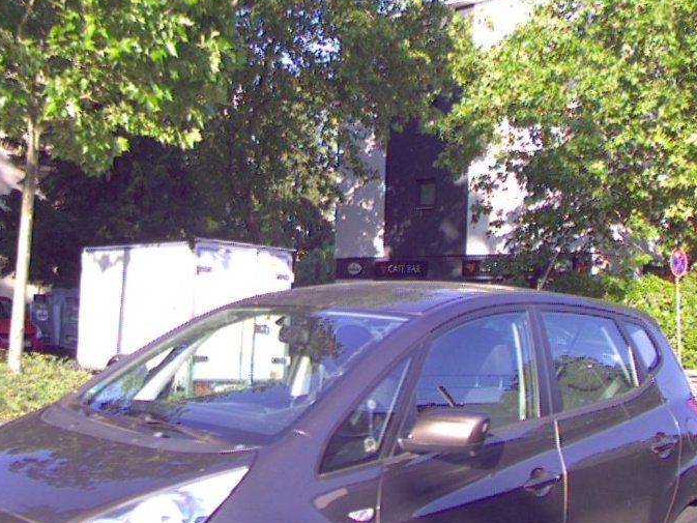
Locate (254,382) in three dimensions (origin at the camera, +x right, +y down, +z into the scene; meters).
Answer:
(-0.36, 0.43, 3.76)

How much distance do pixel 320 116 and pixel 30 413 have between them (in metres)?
28.9

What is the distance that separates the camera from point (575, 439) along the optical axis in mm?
4221

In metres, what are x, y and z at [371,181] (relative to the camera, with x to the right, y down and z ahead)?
(0.79, -2.93, 40.22)

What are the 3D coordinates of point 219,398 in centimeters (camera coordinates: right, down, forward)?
(-48, 48, 373)

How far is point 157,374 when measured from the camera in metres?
4.21

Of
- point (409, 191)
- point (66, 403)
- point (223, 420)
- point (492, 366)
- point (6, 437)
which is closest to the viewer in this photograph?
point (223, 420)

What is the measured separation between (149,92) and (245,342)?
5.87m

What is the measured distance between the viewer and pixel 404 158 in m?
39.1

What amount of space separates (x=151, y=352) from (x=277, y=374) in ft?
2.84

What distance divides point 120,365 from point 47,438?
29.7 inches

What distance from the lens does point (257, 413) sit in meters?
3.41

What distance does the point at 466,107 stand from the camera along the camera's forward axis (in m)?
25.1

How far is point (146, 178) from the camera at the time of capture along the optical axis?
25.6 m

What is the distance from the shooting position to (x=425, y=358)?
3.72 m

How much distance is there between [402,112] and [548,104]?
35.1ft

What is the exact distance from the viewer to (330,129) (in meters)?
35.3

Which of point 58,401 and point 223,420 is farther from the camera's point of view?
point 58,401

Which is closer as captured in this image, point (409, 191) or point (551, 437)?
point (551, 437)

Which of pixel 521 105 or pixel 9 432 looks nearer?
pixel 9 432

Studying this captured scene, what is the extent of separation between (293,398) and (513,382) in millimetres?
1258

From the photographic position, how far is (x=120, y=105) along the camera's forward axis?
972 centimetres

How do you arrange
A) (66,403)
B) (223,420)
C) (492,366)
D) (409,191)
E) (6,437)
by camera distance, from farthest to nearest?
(409,191)
(492,366)
(66,403)
(6,437)
(223,420)
